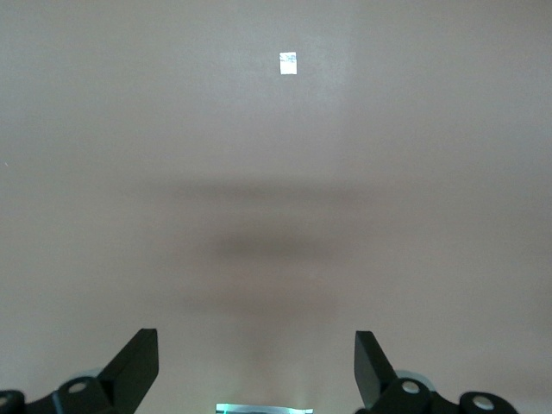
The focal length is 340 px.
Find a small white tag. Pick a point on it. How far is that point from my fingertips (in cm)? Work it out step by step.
Where the fingertips would meet: at (257, 337), depth ≈ 16.4 cm
Small white tag: at (288, 58), depth ≈ 49.4 cm
Forward = object depth − fingertip depth = 49.4 − 16.4 = 33.0 cm
Right of the fingertips ≈ 2.5 cm
Down from the fingertips ≈ -28.9 cm
Straight-line distance = √(forward² + right² + down²) = √(33.0² + 2.5² + (-28.9)²) = 43.9 cm
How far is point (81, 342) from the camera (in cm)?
63.1
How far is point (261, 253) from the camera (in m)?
0.580
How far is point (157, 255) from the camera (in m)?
0.581
